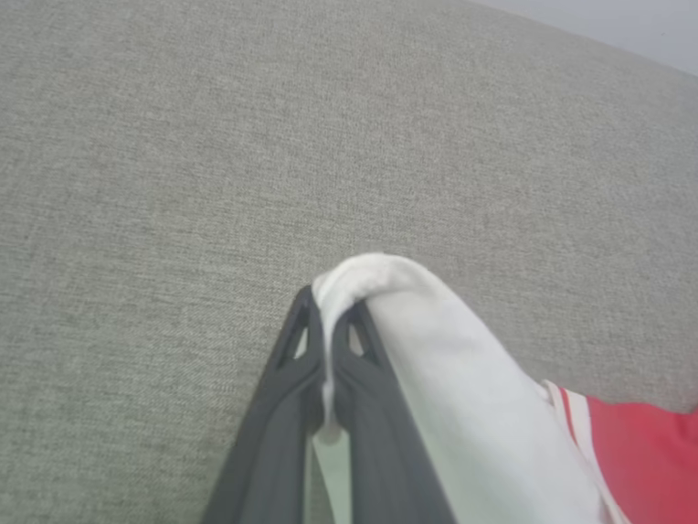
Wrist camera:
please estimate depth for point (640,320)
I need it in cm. 20.7
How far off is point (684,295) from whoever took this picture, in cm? 22.2
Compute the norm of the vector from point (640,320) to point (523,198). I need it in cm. 8.0
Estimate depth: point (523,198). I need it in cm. 23.0
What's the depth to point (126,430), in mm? 139
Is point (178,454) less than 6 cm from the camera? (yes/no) No
